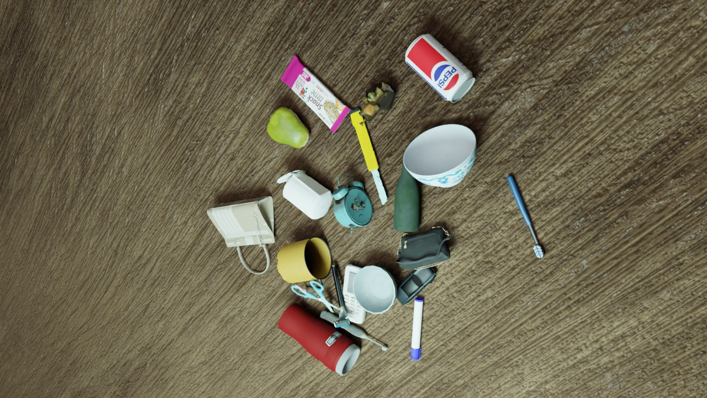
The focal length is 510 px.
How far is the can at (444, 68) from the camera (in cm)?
98.5
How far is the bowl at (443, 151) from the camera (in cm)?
99.5
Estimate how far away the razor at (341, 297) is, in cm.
118.7
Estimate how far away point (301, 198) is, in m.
1.148
